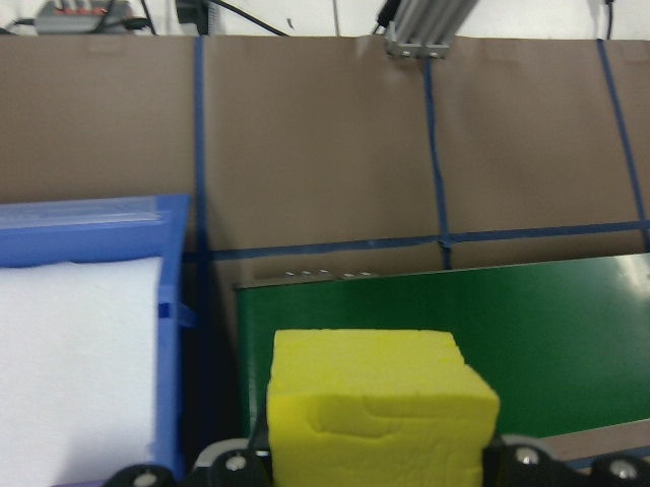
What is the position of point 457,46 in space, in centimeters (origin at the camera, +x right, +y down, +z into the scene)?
(14.6, -22.6, 53.6)

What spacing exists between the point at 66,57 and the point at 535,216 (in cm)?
51.0

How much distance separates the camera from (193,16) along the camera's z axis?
0.501 m

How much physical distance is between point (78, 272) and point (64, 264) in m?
0.014

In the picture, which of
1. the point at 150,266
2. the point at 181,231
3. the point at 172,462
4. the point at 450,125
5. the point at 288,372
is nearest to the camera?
the point at 288,372

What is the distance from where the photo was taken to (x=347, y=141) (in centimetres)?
49.2

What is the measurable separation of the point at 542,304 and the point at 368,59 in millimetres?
312

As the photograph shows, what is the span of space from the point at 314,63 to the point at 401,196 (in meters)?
0.172

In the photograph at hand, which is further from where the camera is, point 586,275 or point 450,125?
point 450,125

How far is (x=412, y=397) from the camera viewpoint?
0.378 feet

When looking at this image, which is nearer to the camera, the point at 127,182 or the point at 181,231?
the point at 181,231

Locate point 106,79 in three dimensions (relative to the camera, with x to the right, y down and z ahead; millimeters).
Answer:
(-222, -164, 468)

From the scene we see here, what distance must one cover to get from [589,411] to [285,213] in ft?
1.057

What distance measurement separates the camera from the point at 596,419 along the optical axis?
0.397 meters

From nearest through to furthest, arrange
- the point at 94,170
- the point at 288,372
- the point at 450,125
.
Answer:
the point at 288,372 → the point at 94,170 → the point at 450,125

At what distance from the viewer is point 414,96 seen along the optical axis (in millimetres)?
514

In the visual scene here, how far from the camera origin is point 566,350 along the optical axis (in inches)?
15.96

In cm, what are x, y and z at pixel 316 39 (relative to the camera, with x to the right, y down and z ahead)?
(-1.4, -22.3, 51.1)

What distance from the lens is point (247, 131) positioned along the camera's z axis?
1.570ft

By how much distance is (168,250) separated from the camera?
33.8cm

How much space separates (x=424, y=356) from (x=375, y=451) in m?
0.033

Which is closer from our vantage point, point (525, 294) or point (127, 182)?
point (525, 294)

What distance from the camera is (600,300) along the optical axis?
421mm
